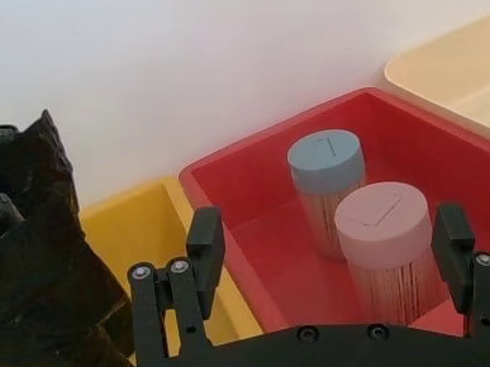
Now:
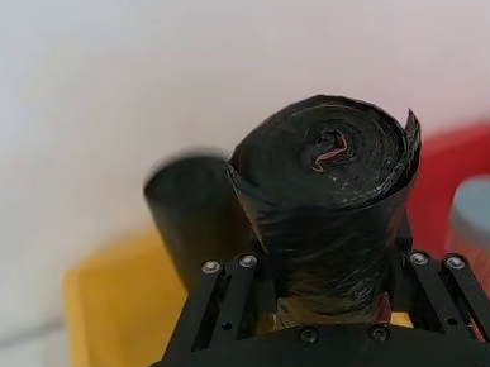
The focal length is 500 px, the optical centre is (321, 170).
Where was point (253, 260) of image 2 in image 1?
on the gripper
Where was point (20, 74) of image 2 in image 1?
out of view
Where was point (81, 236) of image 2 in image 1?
out of view
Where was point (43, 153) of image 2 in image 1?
out of view
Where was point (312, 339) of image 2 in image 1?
on the gripper
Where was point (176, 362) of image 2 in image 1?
on the gripper
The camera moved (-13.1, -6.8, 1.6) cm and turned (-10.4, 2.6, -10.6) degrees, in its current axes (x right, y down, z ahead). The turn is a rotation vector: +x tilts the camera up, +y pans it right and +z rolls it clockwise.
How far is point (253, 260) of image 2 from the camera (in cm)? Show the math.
Same point in image 1: it moves with the camera, so can't triangulate
Depth ≈ 15.8 cm
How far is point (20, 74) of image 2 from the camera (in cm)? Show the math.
Same point in image 1: out of view, so can't triangulate
Depth ≈ 25.9 cm
